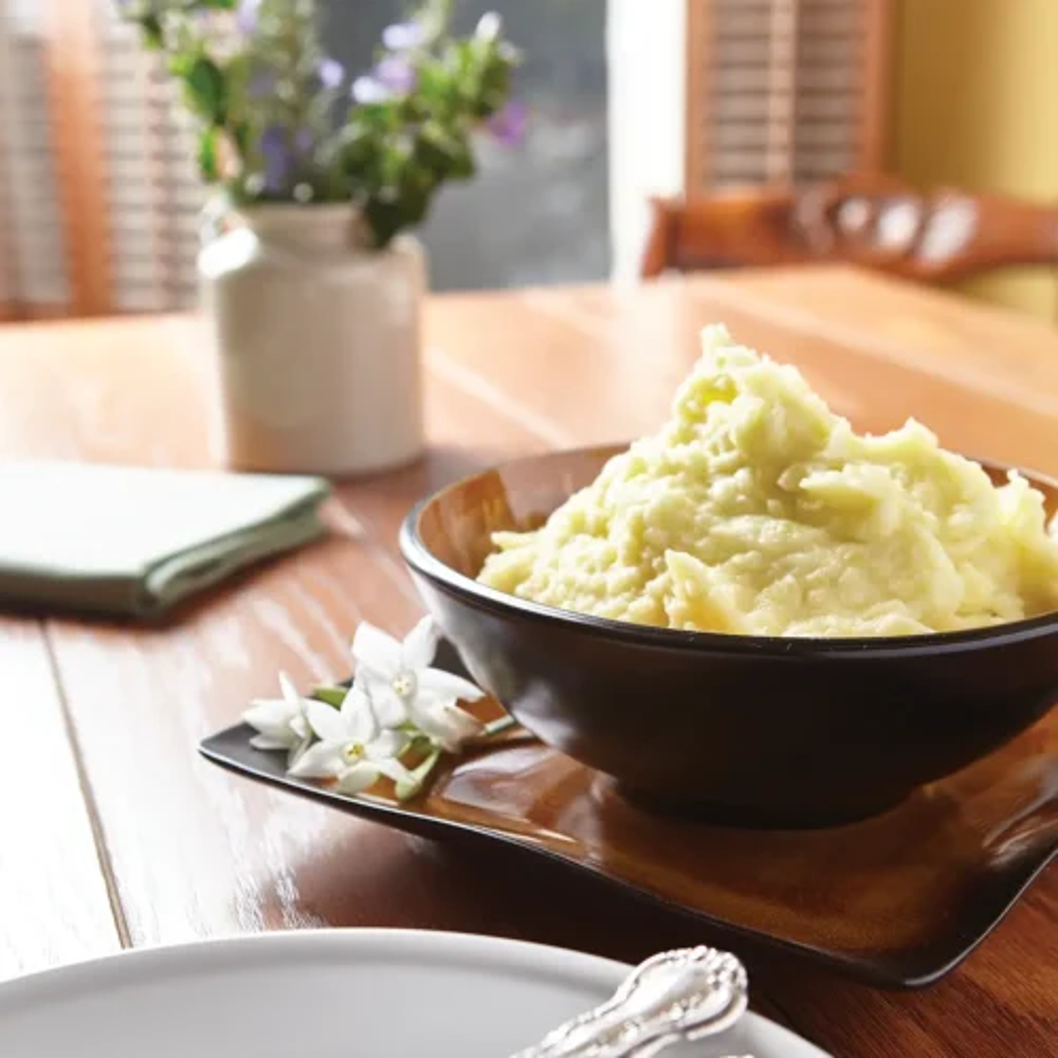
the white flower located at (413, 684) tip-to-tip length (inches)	2
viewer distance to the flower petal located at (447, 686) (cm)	78
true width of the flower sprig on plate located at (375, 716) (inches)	2
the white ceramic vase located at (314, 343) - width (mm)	127
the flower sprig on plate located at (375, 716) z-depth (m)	0.77
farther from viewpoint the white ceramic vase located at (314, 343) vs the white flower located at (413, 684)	white ceramic vase
